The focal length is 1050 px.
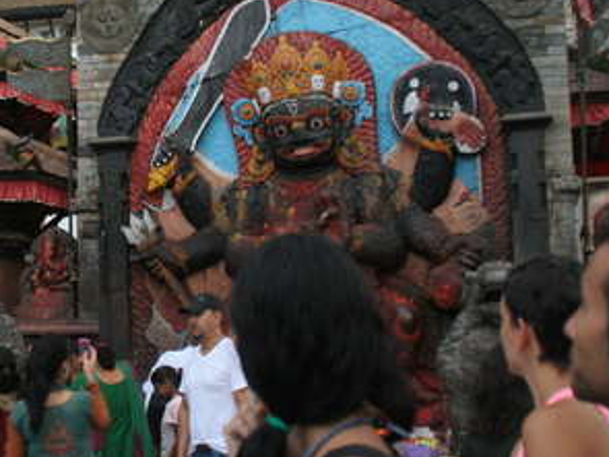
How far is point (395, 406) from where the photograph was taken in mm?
2291

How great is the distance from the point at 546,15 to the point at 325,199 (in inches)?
128

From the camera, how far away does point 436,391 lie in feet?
38.8

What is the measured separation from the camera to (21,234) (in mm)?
15527

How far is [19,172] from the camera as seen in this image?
1448 centimetres

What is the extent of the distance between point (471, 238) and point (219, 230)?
287 centimetres

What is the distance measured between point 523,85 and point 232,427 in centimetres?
998

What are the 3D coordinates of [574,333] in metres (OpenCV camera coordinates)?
(0.49, 0.19, 2.04)

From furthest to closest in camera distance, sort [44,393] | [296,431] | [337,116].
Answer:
[337,116], [44,393], [296,431]

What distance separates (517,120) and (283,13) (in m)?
3.03

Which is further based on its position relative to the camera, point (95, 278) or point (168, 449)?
point (95, 278)

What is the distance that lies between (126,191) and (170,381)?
14.5 feet

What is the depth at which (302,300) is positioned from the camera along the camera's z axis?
86.1 inches

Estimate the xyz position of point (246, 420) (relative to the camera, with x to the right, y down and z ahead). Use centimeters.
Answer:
(-15, 49, 271)

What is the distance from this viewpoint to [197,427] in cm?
729

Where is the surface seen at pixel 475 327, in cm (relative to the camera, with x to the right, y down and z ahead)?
(150, 88, 973)

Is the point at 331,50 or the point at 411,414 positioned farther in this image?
the point at 331,50

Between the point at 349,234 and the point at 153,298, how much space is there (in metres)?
2.71

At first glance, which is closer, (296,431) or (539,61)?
(296,431)

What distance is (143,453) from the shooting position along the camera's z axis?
7092 mm

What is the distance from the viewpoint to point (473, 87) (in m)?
12.2

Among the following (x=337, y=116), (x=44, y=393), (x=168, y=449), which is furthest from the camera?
(x=337, y=116)

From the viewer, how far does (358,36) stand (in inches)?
492
